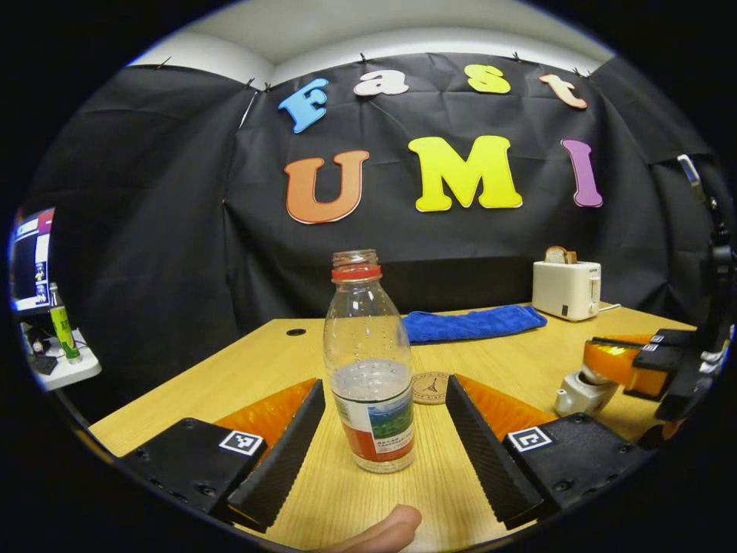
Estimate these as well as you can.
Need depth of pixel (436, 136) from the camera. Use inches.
Approx. 24.0 inches.
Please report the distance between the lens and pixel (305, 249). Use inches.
Approx. 27.0 inches.
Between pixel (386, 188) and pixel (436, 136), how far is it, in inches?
Approx. 10.2 inches.
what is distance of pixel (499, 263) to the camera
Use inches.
Approx. 23.9 inches.
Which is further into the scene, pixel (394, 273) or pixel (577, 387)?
Pixel (394, 273).
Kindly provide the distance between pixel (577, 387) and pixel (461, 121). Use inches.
Approx. 32.6 inches.
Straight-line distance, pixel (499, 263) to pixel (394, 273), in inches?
Approx. 11.8 inches.
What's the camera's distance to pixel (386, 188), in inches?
Approx. 25.5 inches.
